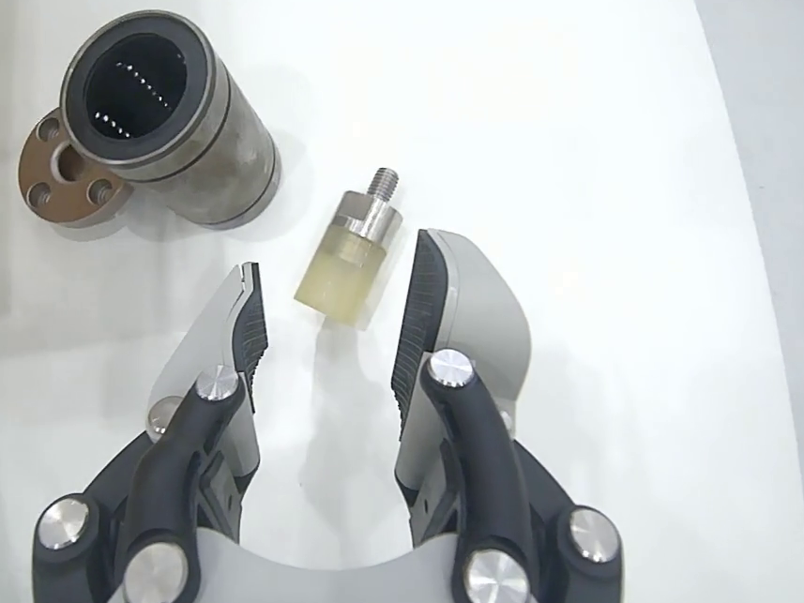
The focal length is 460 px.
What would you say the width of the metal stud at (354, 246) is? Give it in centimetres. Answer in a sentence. The span of the metal stud at (354, 246) from edge to edge is 2.4 cm.
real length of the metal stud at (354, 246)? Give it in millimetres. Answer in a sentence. In the real world, the longest dimension of the metal stud at (354, 246) is about 60 mm.
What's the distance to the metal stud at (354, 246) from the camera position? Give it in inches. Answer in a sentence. From the lens, the metal stud at (354, 246) is about 6.6 in away.
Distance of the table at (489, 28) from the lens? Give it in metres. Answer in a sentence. The distance between the lens and the table at (489, 28) is 0.197 m.
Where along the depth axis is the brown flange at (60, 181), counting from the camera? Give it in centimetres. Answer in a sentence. Measured from the camera, the brown flange at (60, 181) is 19.5 cm away.
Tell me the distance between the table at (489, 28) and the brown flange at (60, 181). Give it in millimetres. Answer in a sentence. As the crow flies, the table at (489, 28) to the brown flange at (60, 181) is 197 mm.
